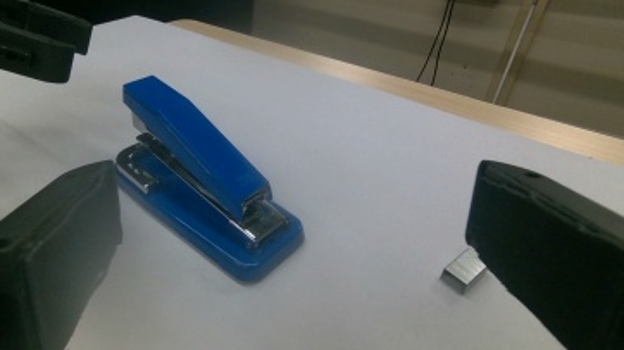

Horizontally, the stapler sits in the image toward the left.
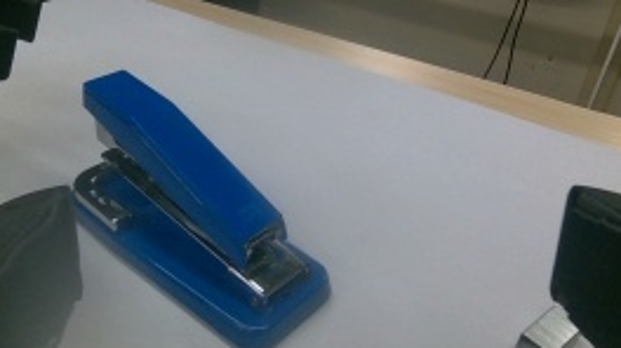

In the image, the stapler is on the left.
